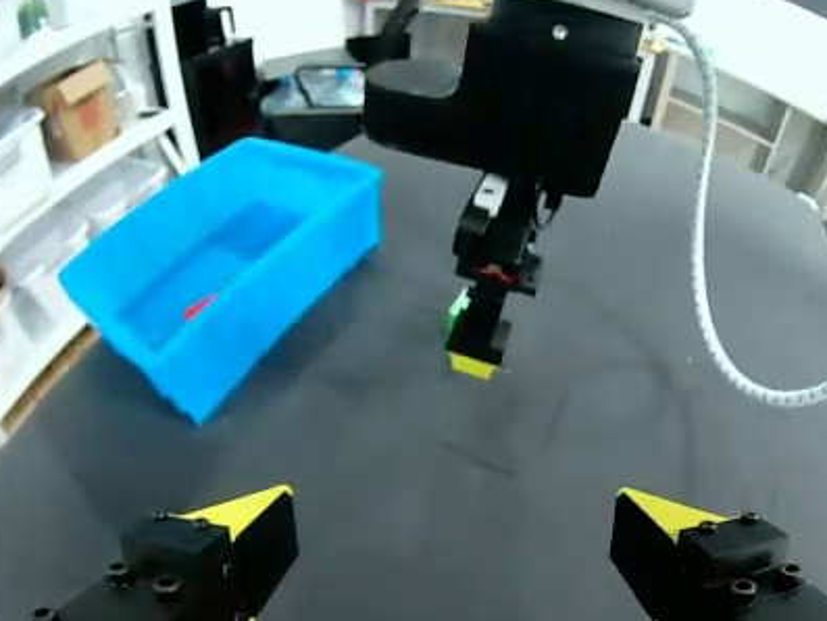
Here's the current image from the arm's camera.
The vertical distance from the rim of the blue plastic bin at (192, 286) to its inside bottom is 6.9 cm.
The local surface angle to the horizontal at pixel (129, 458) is 0 deg.
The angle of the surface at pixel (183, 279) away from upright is 86 deg.
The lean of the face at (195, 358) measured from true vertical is 5 deg.
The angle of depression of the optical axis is 45 deg.
